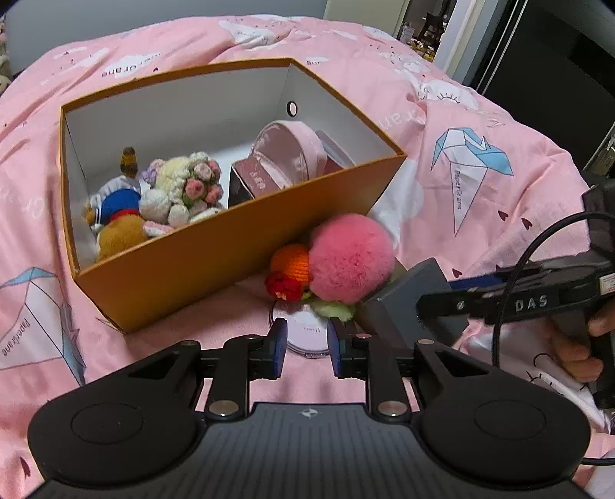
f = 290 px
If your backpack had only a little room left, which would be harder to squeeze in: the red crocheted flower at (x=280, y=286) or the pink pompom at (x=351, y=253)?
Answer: The pink pompom
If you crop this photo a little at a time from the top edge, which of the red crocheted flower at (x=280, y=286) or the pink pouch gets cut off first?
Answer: The pink pouch
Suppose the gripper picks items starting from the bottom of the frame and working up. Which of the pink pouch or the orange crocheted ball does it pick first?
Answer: The orange crocheted ball
